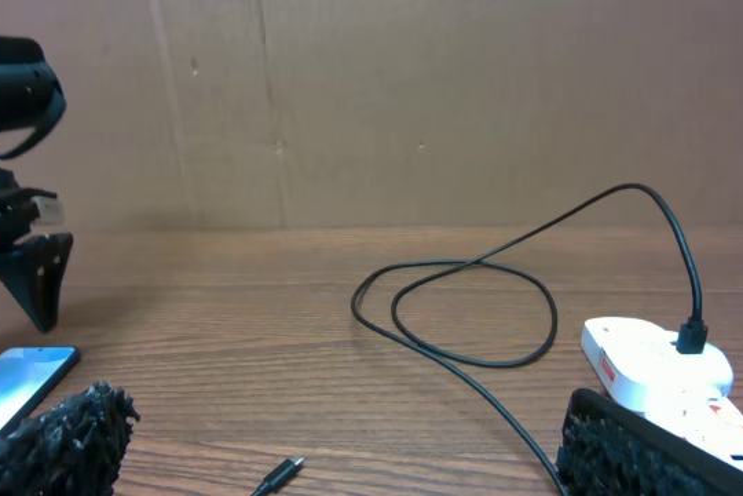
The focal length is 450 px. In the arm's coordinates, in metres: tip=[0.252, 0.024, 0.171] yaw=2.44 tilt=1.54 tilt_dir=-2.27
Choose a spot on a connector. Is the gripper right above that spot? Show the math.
Connector: pixel (694, 329)
Where the gripper would land: below the image
Error right in the image ≈ 0.208 m
Error up in the image ≈ 0.156 m
Image right, in the arm's axes = (cos(yaw), sin(yaw)) = (cos(2.44), sin(2.44)) = (-0.764, 0.645)
Image up, in the arm's axes = (-sin(yaw), cos(yaw)) = (-0.645, -0.764)
Move = error right · image right + error up · image up = 0.208 · (-0.764, 0.645) + 0.156 · (-0.645, -0.764) = (-0.260, 0.015) m
Goal = tip + move = (0.252, 0.024) + (-0.260, 0.015) = (-0.008, 0.039) m
Distance to move = √((-0.260)² + 0.015²) = 0.260 m
Lined up (within 0.02 m)? 0.260 ≥ 0.02, so no
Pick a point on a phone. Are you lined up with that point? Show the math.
Phone: pixel (0, 397)
Where the gripper would land: below the image
Error right in the image ≈ -0.292 m
Error up in the image ≈ 0.193 m
Image right, in the arm's axes = (cos(yaw), sin(yaw)) = (cos(2.44), sin(2.44)) = (-0.764, 0.645)
Image up, in the arm's axes = (-sin(yaw), cos(yaw)) = (-0.645, -0.764)
Move = error right · image right + error up · image up = -0.292 · (-0.764, 0.645) + 0.193 · (-0.645, -0.764) = (0.099, -0.336) m
Goal = tip + move = (0.252, 0.024) + (0.099, -0.336) = (0.351, -0.312) m
Distance to move = √(0.099² + (-0.336)²) = 0.350 m
Lined up (within 0.02 m)? 0.350 ≥ 0.02, so no
